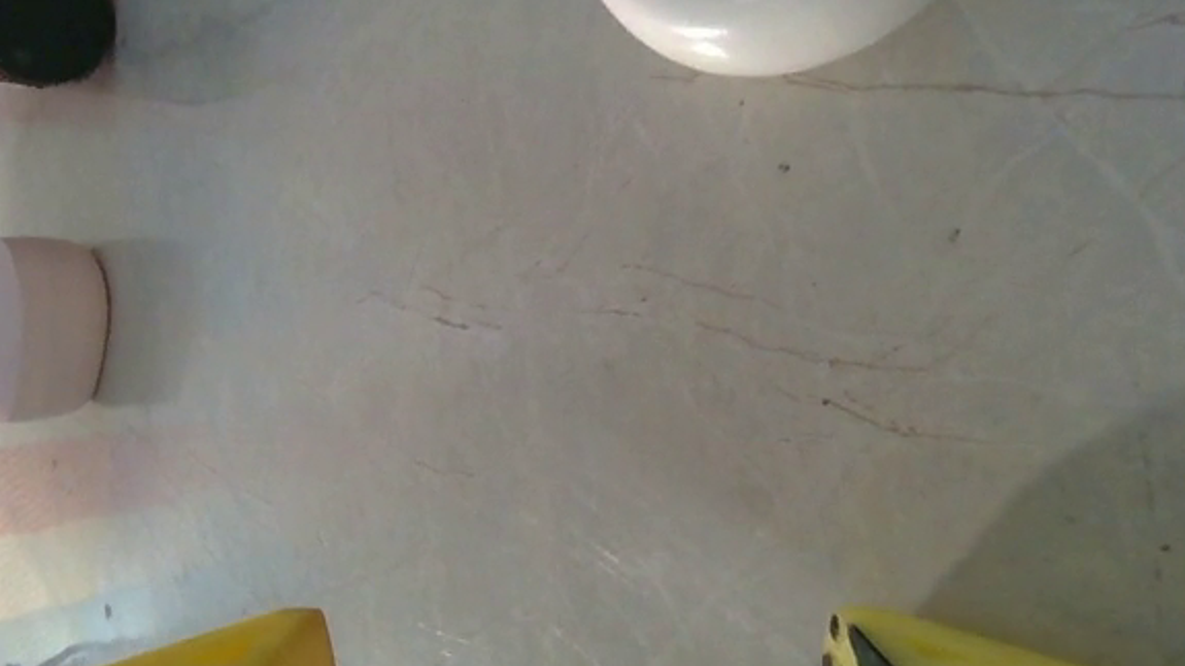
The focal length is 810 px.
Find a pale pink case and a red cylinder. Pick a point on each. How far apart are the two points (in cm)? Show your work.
Pale pink case: pixel (42, 326), depth ≈ 22.8 cm
Red cylinder: pixel (7, 3), depth ≈ 20.1 cm
Difference in the image plane ≈ 8.1 cm
Depth difference = 22.8 − 20.1 = 2.7 cm
Total distance = √(difference in the image plane² + depth difference²) = √(8.1² + 2.7²) = 8.5 cm
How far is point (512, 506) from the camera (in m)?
0.133
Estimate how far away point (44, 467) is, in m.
0.299
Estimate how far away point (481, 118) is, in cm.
13.0
